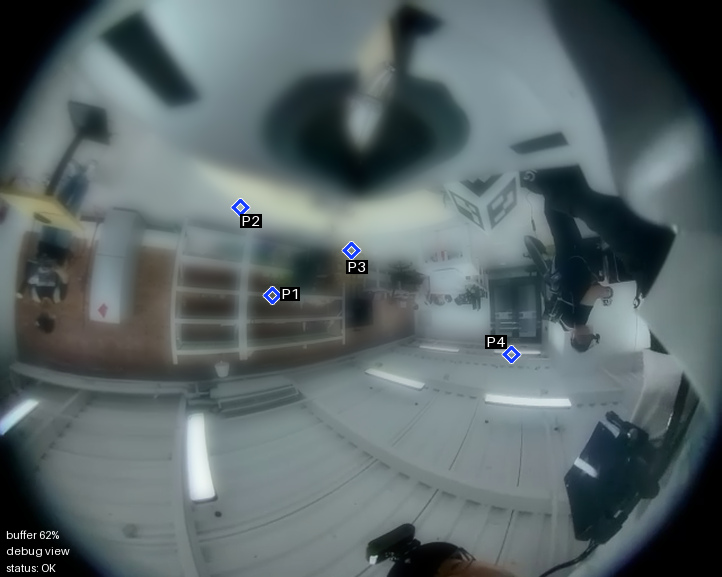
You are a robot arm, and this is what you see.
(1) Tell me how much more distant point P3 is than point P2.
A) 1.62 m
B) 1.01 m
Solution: A)
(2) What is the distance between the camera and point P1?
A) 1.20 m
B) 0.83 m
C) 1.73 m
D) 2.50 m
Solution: D)
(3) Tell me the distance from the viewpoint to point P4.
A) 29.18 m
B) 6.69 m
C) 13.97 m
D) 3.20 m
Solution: D)
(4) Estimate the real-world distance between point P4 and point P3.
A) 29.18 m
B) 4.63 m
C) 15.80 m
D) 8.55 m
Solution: B)
